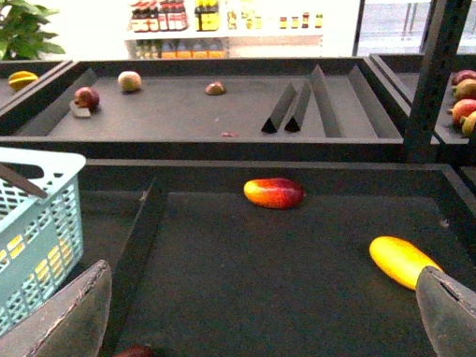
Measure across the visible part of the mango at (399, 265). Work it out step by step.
Physical size ≈ 6.4 cm
Edge pixels: (391, 277), (414, 246)
Size in pixels = √((414 - 391)² + (277 - 246)²) = 39 px
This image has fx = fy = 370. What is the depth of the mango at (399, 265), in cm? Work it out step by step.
Depth = focal length × physical size / size in pixels = 370 × 6.4 / 39 = 60.7 cm
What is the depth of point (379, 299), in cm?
58.9
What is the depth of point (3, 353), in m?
0.07
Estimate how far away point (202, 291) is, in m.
0.62
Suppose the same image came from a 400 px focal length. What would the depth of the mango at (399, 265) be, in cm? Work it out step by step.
Depth = focal length × physical size / size in pixels = 400 × 6.4 / 39 = 65.6 cm
